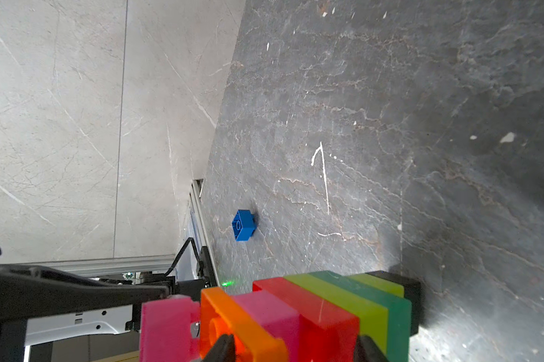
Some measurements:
**Judging by the camera view, is the blue lego brick at 244,226 farther away than 0.2 m from the gripper's fingertips, straight-line?**
Yes

**Tell me: is the pink brick at 168,345 closer to or farther from the camera than the blue lego brick at 244,226?**
closer

**Moving left or right — which one takes the gripper toward the pink brick at 168,345?**
left

**In the picture, would the pink brick at 168,345 be moved right or left to get to the green block at 372,314?**
right

**Relative to the blue lego brick at 244,226, is the green block at 372,314 closer to or farther from the camera?**
closer

**If the robot picked up the green block at 372,314, which way would it have to carry it in the image to reach the blue lego brick at 244,226, down or up?**
up

**To get to the blue lego brick at 244,226, what vertical direction in the photo does the pink brick at 168,345 need to move in?**
up

